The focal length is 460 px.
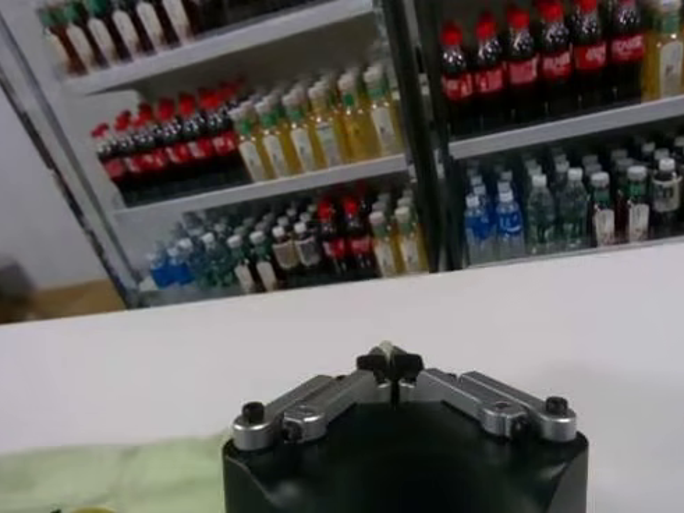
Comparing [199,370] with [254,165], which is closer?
[199,370]

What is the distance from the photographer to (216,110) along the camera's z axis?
1220 mm

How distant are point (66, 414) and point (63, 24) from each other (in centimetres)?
117.1

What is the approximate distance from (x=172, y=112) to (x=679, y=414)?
1.308m

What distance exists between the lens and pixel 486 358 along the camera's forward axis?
33.2 cm

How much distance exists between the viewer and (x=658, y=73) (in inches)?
36.06

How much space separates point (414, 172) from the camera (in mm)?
1041

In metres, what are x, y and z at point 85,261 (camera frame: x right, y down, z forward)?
(-1.282, 0.025, 2.417)

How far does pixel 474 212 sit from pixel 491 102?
0.849 ft

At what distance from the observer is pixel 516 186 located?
3.857 ft

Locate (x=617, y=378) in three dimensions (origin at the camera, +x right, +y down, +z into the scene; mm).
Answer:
(178, 79, 282)

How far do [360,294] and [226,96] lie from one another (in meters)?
0.985

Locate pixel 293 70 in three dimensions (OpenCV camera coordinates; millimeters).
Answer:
(-140, -544, 1370)

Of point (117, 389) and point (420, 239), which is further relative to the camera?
point (420, 239)

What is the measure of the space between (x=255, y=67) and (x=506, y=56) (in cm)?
73.9

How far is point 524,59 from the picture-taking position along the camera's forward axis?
976 millimetres

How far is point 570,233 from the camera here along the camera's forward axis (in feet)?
3.579

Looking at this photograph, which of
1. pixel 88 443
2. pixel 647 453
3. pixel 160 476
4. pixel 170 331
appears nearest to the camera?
pixel 647 453

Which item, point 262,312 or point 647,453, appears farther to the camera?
point 262,312

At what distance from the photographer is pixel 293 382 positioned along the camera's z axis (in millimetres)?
373

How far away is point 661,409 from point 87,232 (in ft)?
4.701

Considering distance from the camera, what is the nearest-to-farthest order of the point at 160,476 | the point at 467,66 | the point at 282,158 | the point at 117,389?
1. the point at 160,476
2. the point at 117,389
3. the point at 467,66
4. the point at 282,158

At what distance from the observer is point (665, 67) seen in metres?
0.908
